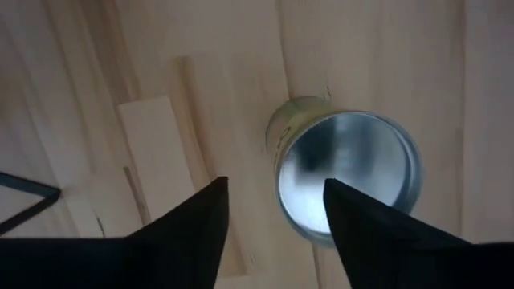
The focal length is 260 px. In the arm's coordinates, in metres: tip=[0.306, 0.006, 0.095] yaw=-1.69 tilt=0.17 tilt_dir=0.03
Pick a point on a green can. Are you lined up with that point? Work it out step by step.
Green can: pixel (344, 172)
Spot straight below the gripper: (281, 184)
Error right in the picture: about 0.031 m
Error up in the picture: about 0.004 m
Picture right, in the arm's axes = (cos(yaw), sin(yaw)) = (cos(-1.69), sin(-1.69)) = (-0.119, -0.993)
Picture up, in the arm's axes = (-sin(yaw), cos(yaw)) = (0.993, -0.119)
Move = error right * picture right + error up * picture up = 0.031 * (-0.119, -0.993) + 0.004 * (0.993, -0.119) = (0.000, -0.031) m
Target = tip + move = (0.306, 0.006) + (0.000, -0.031) = (0.306, -0.025) m
Length of the move = sqrt(0.000^2 + (-0.031)^2) = 0.031 m
Lined up (within 0.02 m)? 0.031 >= 0.02, so no
